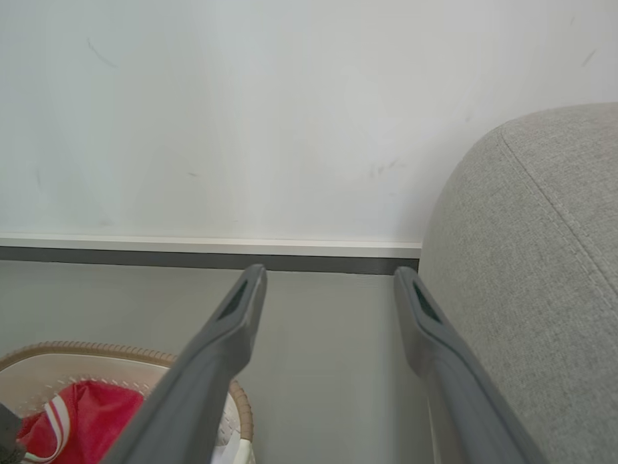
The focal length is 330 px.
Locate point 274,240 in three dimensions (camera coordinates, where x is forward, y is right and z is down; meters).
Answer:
(0.570, -0.059, 0.015)

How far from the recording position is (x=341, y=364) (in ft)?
1.460

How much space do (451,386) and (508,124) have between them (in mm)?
267

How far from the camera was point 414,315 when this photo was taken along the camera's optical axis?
3.26 inches

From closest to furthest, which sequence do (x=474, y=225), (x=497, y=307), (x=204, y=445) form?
(x=204, y=445), (x=497, y=307), (x=474, y=225)

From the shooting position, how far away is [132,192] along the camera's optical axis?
556 millimetres

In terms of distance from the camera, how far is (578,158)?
184mm

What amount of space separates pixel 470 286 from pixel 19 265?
31.78 inches

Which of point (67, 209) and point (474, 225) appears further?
point (67, 209)

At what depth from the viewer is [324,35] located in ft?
1.234

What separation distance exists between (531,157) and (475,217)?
5.3 cm

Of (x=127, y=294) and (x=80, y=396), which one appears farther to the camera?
(x=127, y=294)

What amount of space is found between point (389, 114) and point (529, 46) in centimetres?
16.6

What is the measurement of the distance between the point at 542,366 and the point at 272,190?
1.414 ft

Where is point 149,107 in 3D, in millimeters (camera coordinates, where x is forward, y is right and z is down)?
(462, -213, -167)

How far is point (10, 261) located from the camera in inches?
26.03

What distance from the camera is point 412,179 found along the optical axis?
46.2 cm

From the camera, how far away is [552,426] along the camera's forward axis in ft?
0.374

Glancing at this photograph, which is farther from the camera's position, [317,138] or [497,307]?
[317,138]

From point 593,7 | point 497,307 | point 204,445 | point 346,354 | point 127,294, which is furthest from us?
point 127,294

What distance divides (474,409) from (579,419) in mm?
92

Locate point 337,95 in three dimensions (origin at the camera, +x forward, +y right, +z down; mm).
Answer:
(413, 35, -168)

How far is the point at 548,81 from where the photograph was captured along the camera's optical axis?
0.359 m
